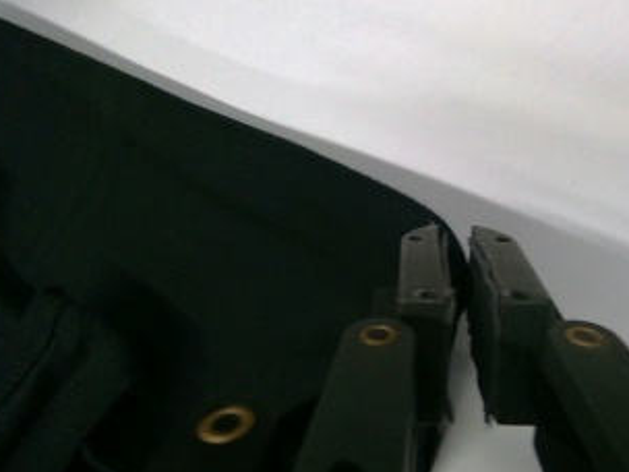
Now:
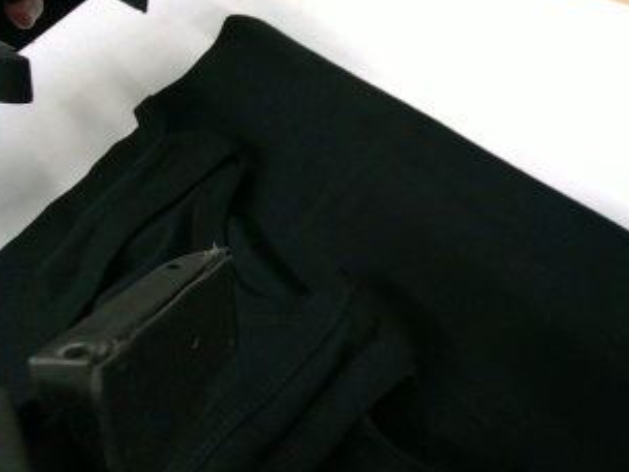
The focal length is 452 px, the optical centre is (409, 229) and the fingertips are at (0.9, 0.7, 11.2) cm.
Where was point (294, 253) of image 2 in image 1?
[41, 275]
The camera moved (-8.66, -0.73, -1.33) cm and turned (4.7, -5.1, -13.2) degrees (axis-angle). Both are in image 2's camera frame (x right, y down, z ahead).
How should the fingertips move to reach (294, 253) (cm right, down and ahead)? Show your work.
Match in image 1: (41, 275)
Lens distortion: small
Corrected for the turn = (41, 275) rotated by (-4.7, 5.1, 13.2) degrees = (97, 232)
Disparity in x = 97 - 294 = -197 px
Pixels from centre = 97 - 409 = -312 px
Depth = (focal length * move right - pixels from centre * move ahead) / disparity = (452 * (-8.66) - (-312) * (-1.33)) / (-197) = (-3914.32 - 414.96) / (-197) = -4329.28 / (-197) = 22.0 cm
Right of the camera = (x - centre x) * depth / focal length = (294 - 409) * 22.0 / 452 = -5.6 cm
Down from the camera = (y - centre y) * depth / focal length = (253 - 229) * 22.0 / 452 = 1.2 cm
Offset = (right, down, depth) - fingertips = (-5.6, 1.2, 22.0) - (0.9, 0.7, 11.2) = (-6.5, 0.5, 10.8) cm
Between the fingers? no
